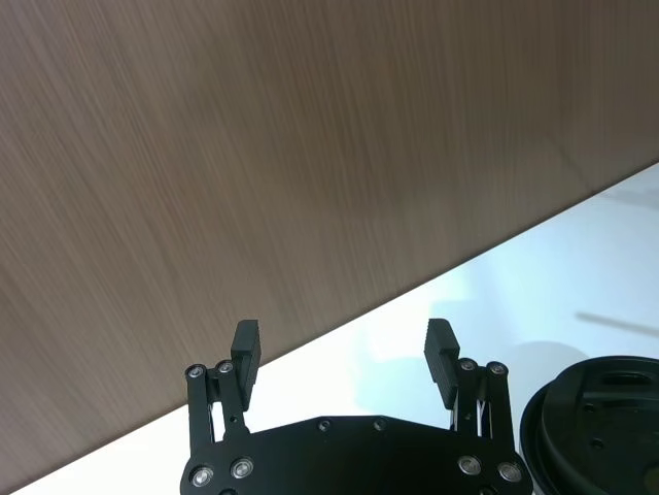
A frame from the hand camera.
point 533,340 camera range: 35.0 cm
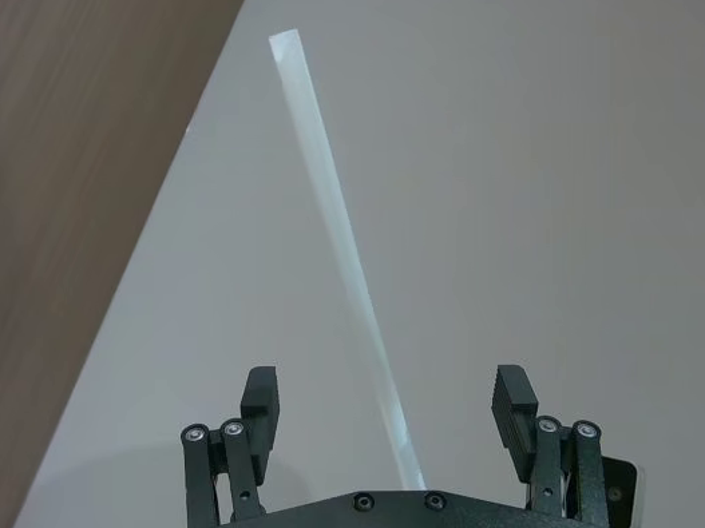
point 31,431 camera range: 61.0 cm
